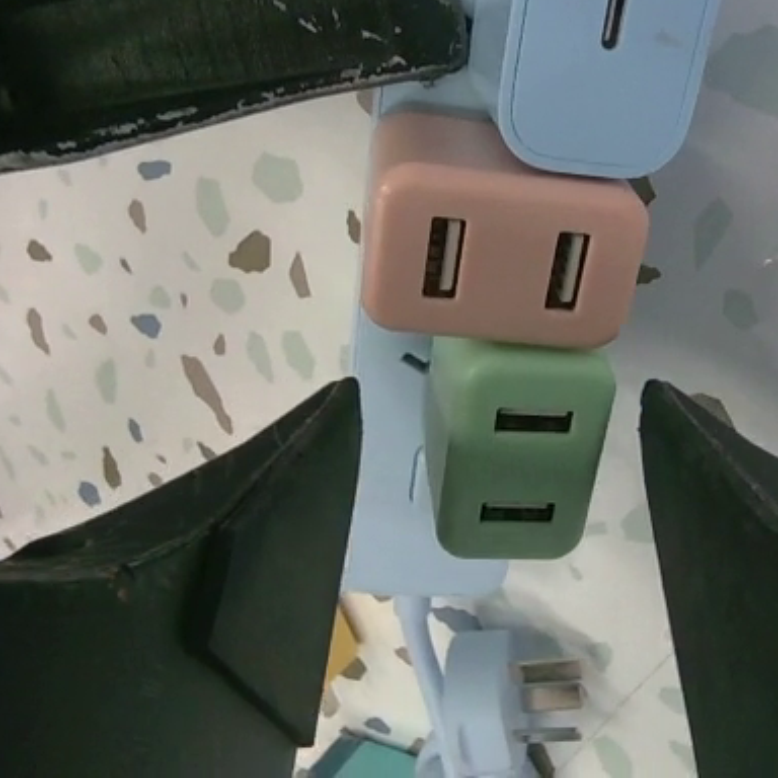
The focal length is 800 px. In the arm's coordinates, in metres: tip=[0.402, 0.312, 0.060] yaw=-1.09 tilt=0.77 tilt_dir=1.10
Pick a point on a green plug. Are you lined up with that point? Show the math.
Green plug: at (515, 418)
Where the gripper would land if it went straight down: (499, 400)
Offset right in the image ≈ 0.015 m
Offset up in the image ≈ 0.007 m, ignoring height (the point only appears below the landing spot because of the viewpoint)
Image right, in the arm's axes = (cos(yaw), sin(yaw)) = (cos(-1.09), sin(-1.09)) = (0.462, -0.887)
Image up, in the arm's axes = (-sin(yaw), cos(yaw)) = (0.887, 0.462)
Move = offset right * image right + offset up * image up = 0.015 * (0.462, -0.887) + 0.007 * (0.887, 0.462) = (0.013, -0.010) m
New position = tip + move = (0.402, 0.312) + (0.013, -0.010) = (0.415, 0.302) m
Length of the move = sqrt(0.013^2 + (-0.010)^2) = 0.016 m
Lined up (within 0.02 m)? 0.016 < 0.02, so yes
